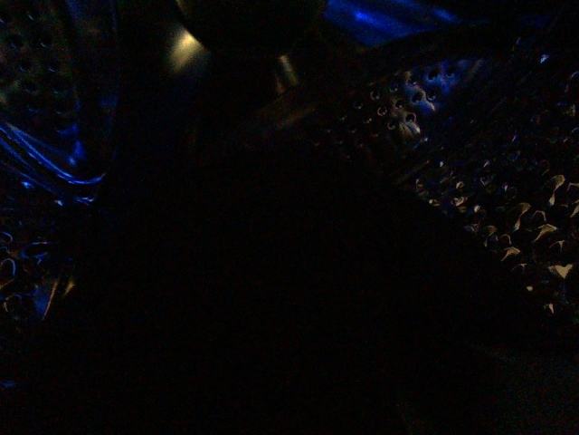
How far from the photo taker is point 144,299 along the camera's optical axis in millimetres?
68

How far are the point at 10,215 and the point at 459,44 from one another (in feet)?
1.327

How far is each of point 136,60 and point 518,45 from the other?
0.321 metres

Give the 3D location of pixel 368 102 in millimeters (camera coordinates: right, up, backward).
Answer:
(80, 120, -363)

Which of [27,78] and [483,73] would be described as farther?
[483,73]

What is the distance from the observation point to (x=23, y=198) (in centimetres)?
29.4

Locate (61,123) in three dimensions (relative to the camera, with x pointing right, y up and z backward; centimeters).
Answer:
(-18.6, 8.1, -29.1)

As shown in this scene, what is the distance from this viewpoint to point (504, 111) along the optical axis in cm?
33.9

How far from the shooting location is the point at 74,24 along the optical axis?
0.770ft

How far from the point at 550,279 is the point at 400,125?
198mm

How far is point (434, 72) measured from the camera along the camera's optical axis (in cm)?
34.5

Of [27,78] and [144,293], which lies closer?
[144,293]

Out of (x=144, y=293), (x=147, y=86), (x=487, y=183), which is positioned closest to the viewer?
(x=144, y=293)

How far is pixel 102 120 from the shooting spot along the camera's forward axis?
284mm

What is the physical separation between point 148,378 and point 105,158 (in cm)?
30.2

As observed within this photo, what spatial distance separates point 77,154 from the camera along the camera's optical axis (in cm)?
30.9

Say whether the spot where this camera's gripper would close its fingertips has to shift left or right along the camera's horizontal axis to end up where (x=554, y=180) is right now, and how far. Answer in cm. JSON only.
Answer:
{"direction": "right", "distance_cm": 20.4}

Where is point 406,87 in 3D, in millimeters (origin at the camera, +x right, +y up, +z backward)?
(116, 134, -356)

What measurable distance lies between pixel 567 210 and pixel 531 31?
159 millimetres

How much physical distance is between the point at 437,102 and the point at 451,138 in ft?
0.133

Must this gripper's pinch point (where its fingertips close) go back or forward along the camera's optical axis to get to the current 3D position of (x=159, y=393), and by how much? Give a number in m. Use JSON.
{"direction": "back", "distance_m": 0.054}

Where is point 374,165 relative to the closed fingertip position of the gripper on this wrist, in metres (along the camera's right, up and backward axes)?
(0.086, 0.082, -0.302)

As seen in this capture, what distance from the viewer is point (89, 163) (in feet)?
1.028

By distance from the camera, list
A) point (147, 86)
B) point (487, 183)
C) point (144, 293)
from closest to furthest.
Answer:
1. point (144, 293)
2. point (147, 86)
3. point (487, 183)

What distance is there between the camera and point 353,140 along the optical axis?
15.21 inches

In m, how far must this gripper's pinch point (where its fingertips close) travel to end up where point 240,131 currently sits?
0.240

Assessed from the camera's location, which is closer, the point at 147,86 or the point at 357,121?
the point at 147,86
